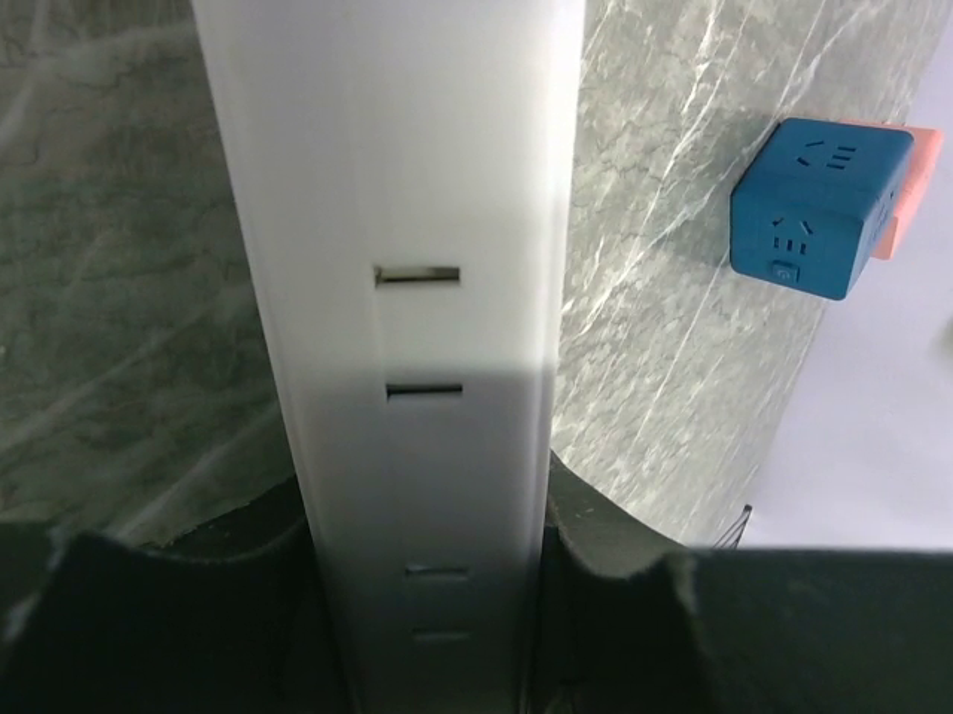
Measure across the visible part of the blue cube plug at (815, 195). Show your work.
True span ≈ 8.0 cm
Edges: (790, 286), (836, 124)
Span in the image = √((836 − 790)² + (286 − 124)²) = 168 px
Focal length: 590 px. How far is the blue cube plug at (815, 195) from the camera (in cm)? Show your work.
Depth = focal length × true span ÷ span in the image = 590 × 8.0 ÷ 168 = 28.1 cm
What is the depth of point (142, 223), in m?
0.09
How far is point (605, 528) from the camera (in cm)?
8.0
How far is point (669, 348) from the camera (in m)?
0.30
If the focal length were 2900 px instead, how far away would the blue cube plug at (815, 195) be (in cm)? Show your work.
Depth = focal length × true span ÷ span in the image = 2900 × 8.0 ÷ 168 = 138.1 cm
